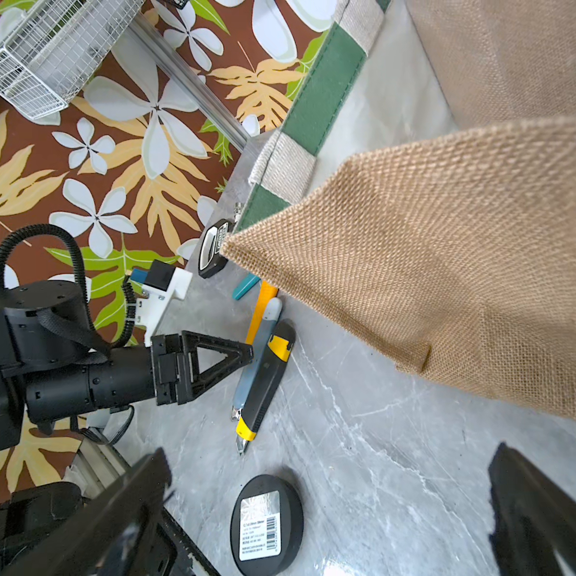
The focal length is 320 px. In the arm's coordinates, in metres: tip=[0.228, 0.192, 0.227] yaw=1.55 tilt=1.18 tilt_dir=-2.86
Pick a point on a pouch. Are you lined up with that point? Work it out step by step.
Pouch: pixel (461, 279)
Going straight down, the gripper lands at: (492, 510)
Error right in the picture ≈ 0.039 m (as if seen from straight overhead; perspective puts the point's pixel left of the landing spot)
Error up in the picture ≈ 0.108 m
Picture right, in the arm's axes = (cos(yaw), sin(yaw)) = (cos(1.55), sin(1.55)) = (0.021, 1.000)
Picture up, in the arm's axes = (-sin(yaw), cos(yaw)) = (-1.000, 0.021)
Move = error right * picture right + error up * picture up = 0.039 * (0.021, 1.000) + 0.108 * (-1.000, 0.021) = (-0.107, 0.041) m
Goal = tip + move = (0.228, 0.192) + (-0.107, 0.041) = (0.121, 0.233) m
Length of the move = sqrt((-0.107)^2 + 0.041^2) = 0.115 m
Lined up (within 0.02 m)? 0.115 >= 0.02, so no
